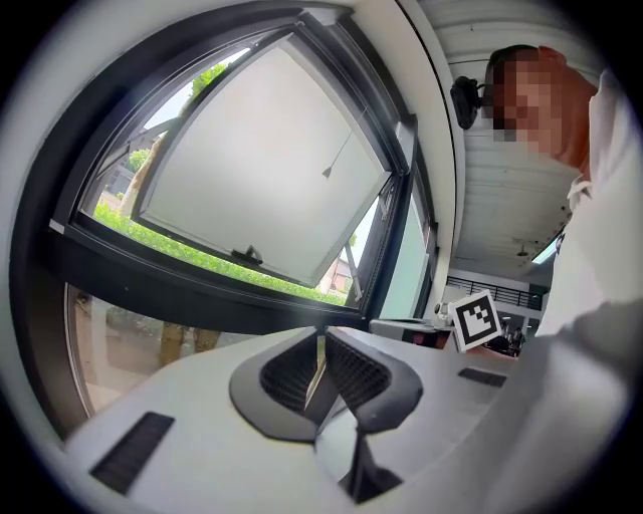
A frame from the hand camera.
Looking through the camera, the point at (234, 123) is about 34.4 centimeters away.
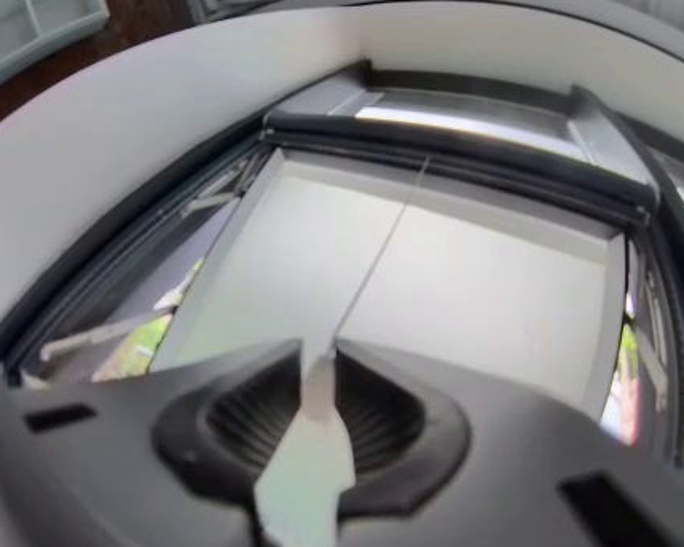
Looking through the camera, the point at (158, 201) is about 37.6 centimeters away.
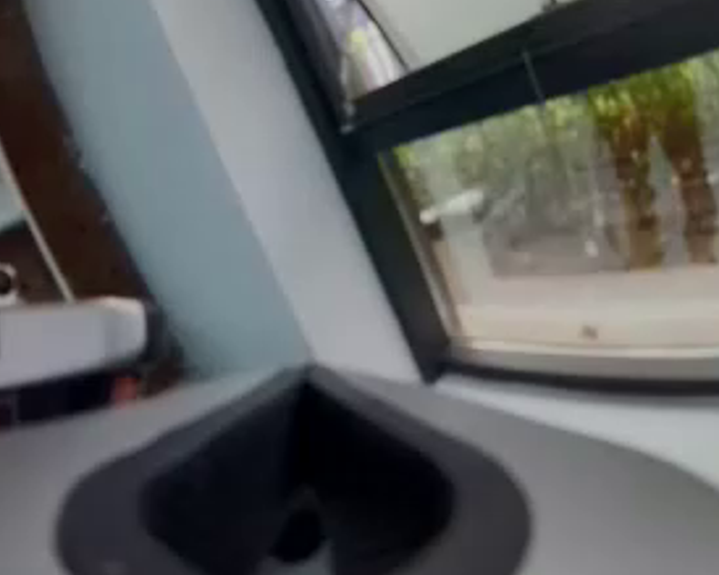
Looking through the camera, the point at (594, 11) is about 41.3 centimeters away.
